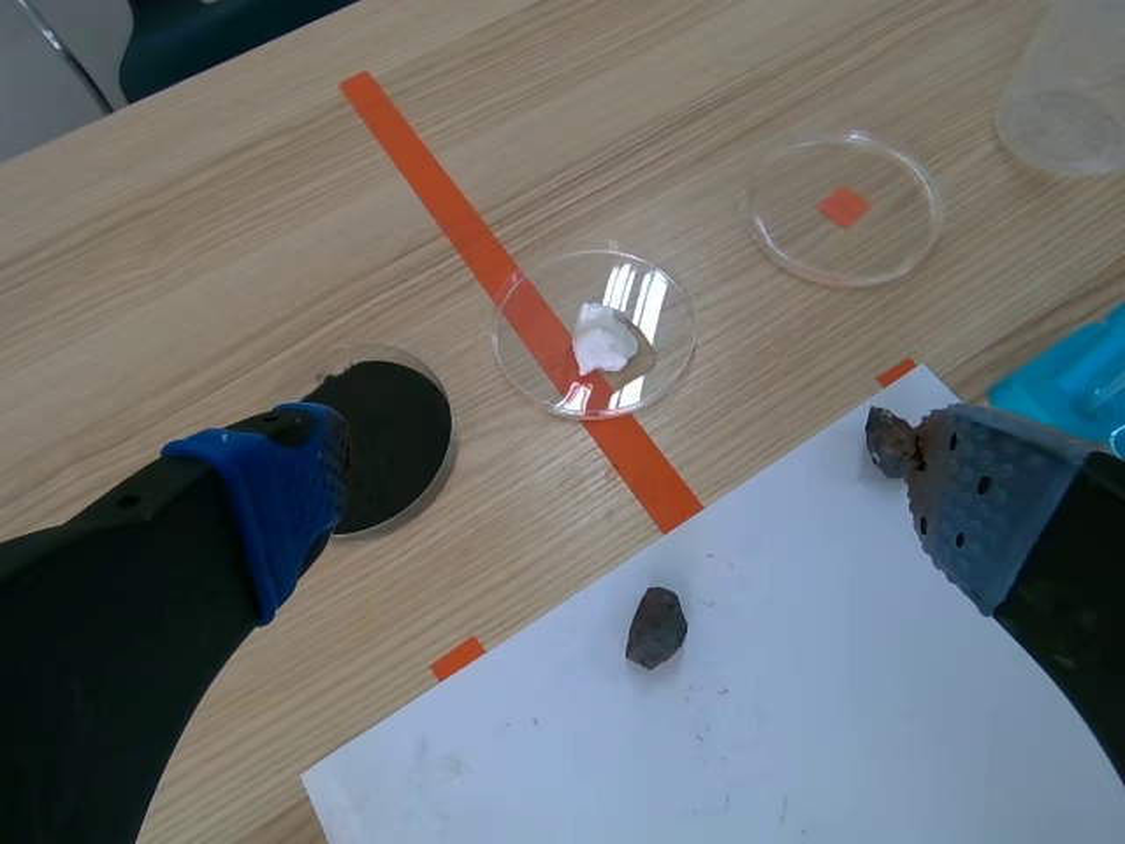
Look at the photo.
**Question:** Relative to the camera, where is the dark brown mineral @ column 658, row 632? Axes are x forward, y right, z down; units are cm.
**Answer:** (23.6, 3.1, 6.7)

